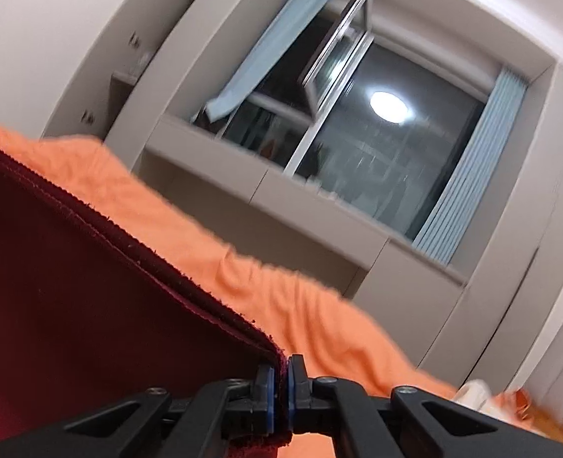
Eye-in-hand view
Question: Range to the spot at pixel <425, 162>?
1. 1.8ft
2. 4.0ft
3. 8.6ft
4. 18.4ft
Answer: 3.

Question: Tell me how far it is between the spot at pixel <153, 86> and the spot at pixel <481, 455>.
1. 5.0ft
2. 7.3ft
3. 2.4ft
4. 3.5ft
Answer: 2.

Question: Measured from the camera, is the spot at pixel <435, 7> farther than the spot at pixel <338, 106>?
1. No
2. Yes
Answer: 1.

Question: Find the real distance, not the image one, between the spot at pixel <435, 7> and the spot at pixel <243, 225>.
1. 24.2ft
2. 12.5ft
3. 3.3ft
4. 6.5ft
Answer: 4.

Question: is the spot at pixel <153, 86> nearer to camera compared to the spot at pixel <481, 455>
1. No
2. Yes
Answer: 1.

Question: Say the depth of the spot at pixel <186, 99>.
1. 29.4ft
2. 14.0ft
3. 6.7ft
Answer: 3.

